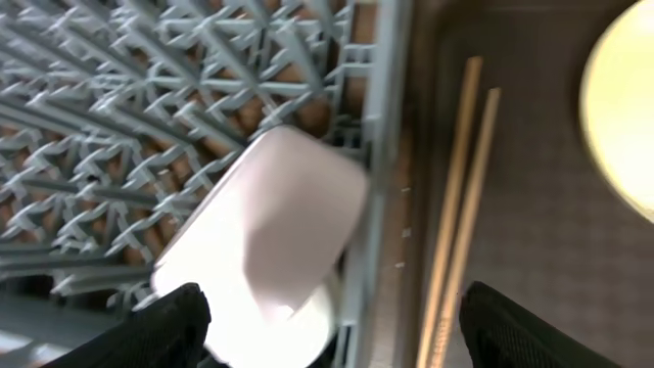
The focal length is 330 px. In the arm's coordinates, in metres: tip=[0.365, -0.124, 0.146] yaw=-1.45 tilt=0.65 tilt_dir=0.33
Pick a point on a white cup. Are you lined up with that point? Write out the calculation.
White cup: at (271, 240)
Where the gripper would land if lowered vertically: (346, 282)
Offset right in the picture: about -0.023 m
Offset up in the picture: about 0.017 m
Picture right, in the arm's axes = (cos(yaw), sin(yaw)) = (cos(-1.45), sin(-1.45)) = (0.121, -0.993)
Picture up, in the arm's axes = (-sin(yaw), cos(yaw)) = (0.993, 0.121)
Move = offset right * picture right + offset up * picture up = -0.023 * (0.121, -0.993) + 0.017 * (0.993, 0.121) = (0.014, 0.025) m
Target = tip + move = (0.365, -0.124) + (0.014, 0.025) = (0.379, -0.099) m
Length of the move = sqrt(0.014^2 + 0.025^2) = 0.029 m
Lined up (within 0.02 m)? 0.029 >= 0.02, so no
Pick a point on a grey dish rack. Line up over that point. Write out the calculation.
Grey dish rack: at (124, 123)
Where the gripper would land if lowered vertically: (346, 282)
Offset right in the picture: about -0.201 m
Offset up in the picture: about 0.117 m
Picture right, in the arm's axes = (cos(yaw), sin(yaw)) = (cos(-1.45), sin(-1.45)) = (0.121, -0.993)
Picture up, in the arm's axes = (-sin(yaw), cos(yaw)) = (0.993, 0.121)
Move = offset right * picture right + offset up * picture up = -0.201 * (0.121, -0.993) + 0.117 * (0.993, 0.121) = (0.092, 0.214) m
Target = tip + move = (0.365, -0.124) + (0.092, 0.214) = (0.457, 0.090) m
Length of the move = sqrt(0.092^2 + 0.214^2) = 0.233 m
Already lined up (within 0.02 m)? 0.233 >= 0.02, so no
